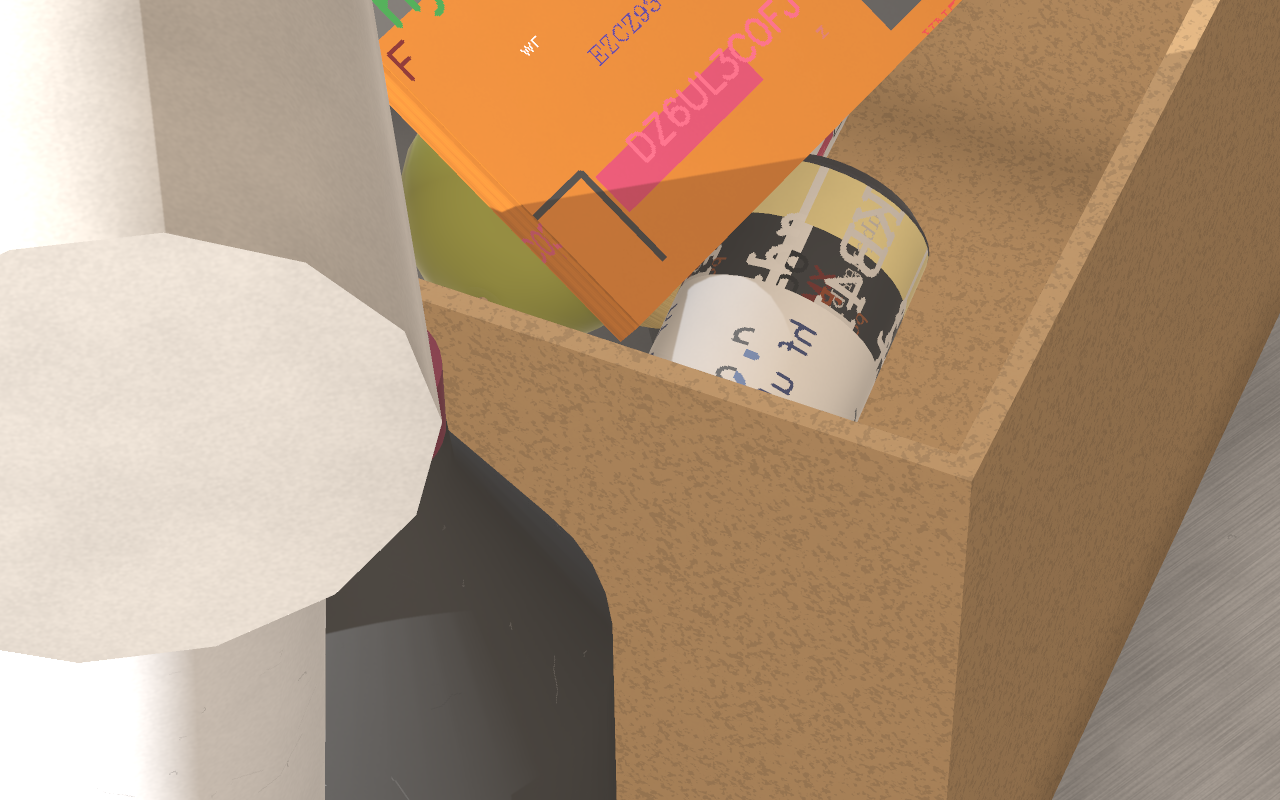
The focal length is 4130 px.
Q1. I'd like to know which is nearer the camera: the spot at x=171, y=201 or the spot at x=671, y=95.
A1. the spot at x=171, y=201

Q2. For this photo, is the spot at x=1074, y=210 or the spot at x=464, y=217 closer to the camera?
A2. the spot at x=464, y=217

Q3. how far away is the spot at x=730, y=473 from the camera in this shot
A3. 85.9 cm

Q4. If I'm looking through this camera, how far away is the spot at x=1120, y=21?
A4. 113.7 cm

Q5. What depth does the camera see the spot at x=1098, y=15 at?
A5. 113.9 cm

